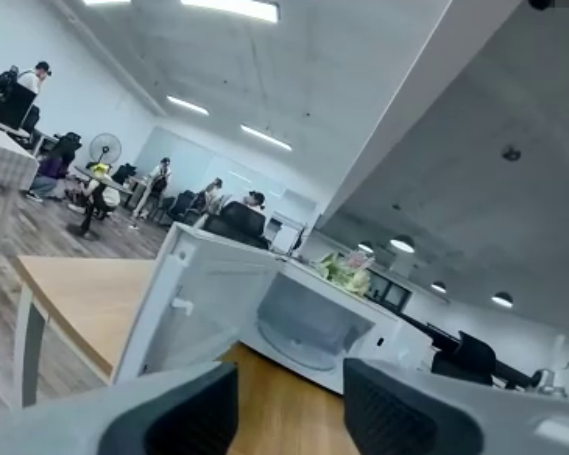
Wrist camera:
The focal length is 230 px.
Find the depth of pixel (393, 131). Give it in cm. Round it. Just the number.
159
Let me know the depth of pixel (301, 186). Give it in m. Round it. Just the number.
5.23
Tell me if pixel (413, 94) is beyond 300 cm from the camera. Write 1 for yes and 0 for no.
0
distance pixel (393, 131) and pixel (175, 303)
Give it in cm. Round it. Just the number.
182
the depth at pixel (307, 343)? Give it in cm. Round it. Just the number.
67
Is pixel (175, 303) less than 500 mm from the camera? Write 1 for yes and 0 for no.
1
